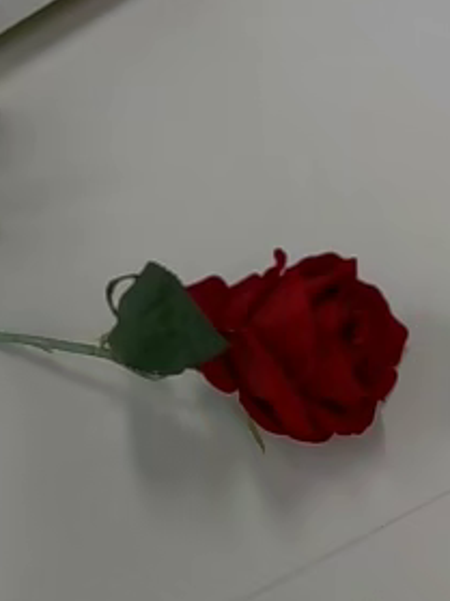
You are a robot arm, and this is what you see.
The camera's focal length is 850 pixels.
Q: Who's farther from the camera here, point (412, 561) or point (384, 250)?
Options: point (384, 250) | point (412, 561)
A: point (384, 250)
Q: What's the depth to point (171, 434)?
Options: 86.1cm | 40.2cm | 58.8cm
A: 40.2cm
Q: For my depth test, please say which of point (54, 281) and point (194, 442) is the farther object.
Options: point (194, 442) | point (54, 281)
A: point (54, 281)
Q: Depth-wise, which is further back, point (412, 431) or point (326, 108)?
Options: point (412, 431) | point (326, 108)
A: point (326, 108)
